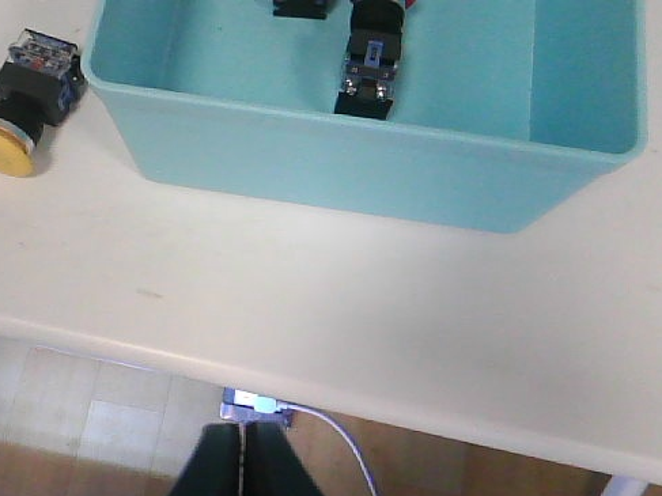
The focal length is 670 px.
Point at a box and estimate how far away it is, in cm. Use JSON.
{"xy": [519, 108], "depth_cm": 39.2}
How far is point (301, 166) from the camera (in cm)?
33.1
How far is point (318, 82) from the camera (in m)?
0.400
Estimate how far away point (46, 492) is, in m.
1.123
